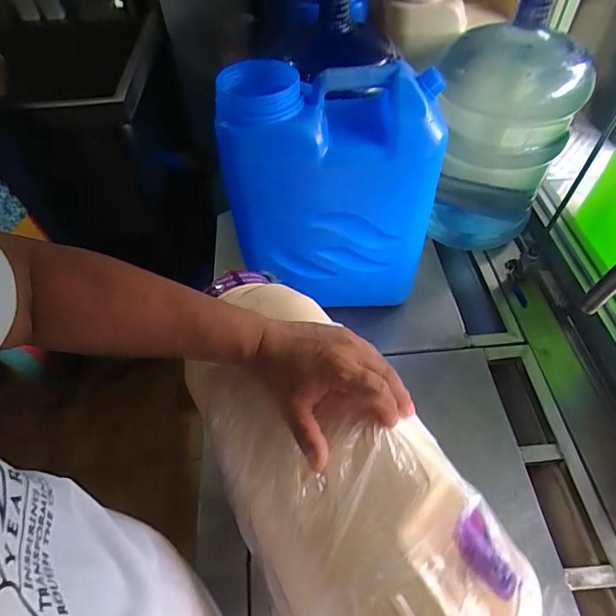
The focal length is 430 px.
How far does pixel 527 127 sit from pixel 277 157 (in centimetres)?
49.0

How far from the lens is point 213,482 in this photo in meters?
0.676

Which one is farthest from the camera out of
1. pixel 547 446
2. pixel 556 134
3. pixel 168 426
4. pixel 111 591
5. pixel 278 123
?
pixel 168 426

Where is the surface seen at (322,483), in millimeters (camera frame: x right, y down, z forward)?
(12, 146, 359)

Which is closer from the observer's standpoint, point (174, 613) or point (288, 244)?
point (174, 613)

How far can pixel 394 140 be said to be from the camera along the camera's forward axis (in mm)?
603

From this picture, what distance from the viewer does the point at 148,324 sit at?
1.188 ft

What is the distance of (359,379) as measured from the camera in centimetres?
36.1

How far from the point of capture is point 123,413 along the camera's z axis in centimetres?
140.4

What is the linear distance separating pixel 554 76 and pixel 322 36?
1.393ft

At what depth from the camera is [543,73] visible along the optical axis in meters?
0.748

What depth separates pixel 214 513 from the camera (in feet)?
2.191

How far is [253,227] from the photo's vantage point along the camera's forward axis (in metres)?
0.723

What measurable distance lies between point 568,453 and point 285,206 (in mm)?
621

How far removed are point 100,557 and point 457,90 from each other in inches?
34.54

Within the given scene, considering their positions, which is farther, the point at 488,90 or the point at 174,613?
the point at 488,90

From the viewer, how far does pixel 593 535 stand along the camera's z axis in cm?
66.1

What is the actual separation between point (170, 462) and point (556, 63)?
1.434 metres

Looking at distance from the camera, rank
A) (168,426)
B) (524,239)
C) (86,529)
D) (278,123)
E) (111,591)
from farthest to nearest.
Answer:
(168,426), (524,239), (278,123), (86,529), (111,591)

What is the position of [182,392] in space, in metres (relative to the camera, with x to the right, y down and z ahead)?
(-0.412, 0.276, 1.419)

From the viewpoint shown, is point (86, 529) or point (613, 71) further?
point (613, 71)

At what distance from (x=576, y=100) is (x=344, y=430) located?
0.756 m

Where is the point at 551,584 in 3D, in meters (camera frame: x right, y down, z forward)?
(0.339, 0.385, 0.604)
